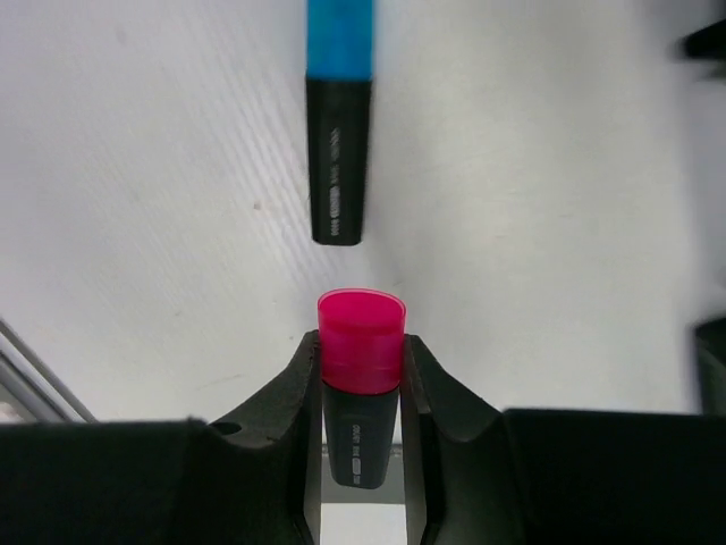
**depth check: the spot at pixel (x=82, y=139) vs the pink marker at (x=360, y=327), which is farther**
the spot at pixel (x=82, y=139)

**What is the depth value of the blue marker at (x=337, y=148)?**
approx. 17.8 cm

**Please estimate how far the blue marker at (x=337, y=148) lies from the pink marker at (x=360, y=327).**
approx. 8.7 cm

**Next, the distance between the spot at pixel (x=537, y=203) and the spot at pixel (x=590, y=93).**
approx. 4.9 cm

